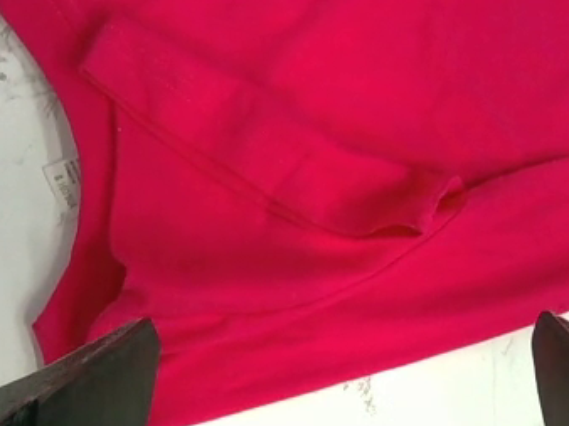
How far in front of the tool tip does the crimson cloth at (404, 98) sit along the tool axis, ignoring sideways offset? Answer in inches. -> 8.7 in
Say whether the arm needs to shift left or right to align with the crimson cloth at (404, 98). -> right
